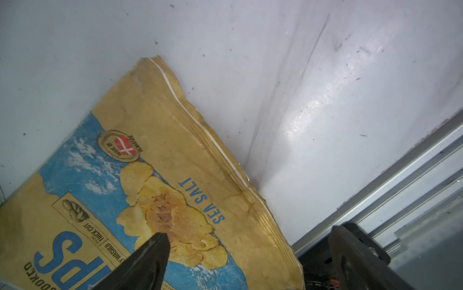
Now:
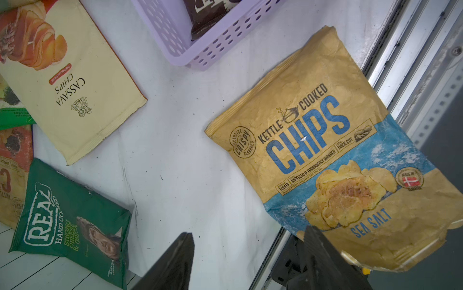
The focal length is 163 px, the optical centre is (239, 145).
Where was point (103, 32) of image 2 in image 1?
out of view
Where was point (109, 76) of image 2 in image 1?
out of view
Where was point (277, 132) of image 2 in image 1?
moved
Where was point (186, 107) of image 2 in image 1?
[157, 25]
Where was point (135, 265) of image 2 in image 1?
out of view
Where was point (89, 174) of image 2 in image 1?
out of view
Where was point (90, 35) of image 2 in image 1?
out of view
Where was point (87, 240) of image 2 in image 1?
out of view
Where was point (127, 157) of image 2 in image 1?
out of view
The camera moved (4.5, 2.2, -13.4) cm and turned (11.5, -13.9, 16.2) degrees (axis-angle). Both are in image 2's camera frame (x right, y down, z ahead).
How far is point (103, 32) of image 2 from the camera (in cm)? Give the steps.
In image 1: out of view, so can't triangulate
Depth: about 25.8 cm
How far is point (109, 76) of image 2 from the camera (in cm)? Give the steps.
In image 1: out of view, so can't triangulate
Depth: about 26.9 cm
